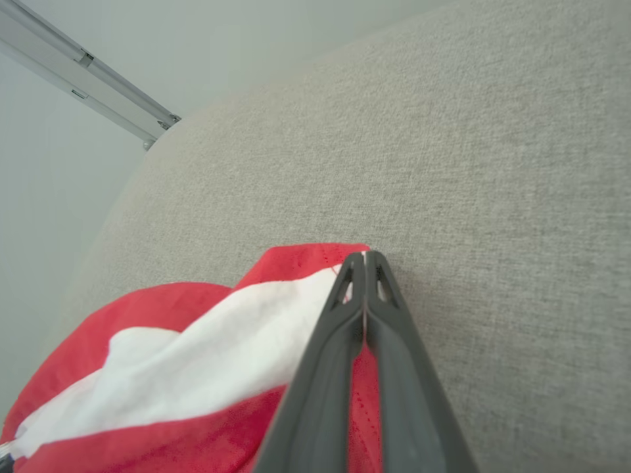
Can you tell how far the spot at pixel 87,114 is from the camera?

100.2 cm

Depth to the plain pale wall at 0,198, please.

88.0 cm

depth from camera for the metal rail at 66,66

95.5 cm

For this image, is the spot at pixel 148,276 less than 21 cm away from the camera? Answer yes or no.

No

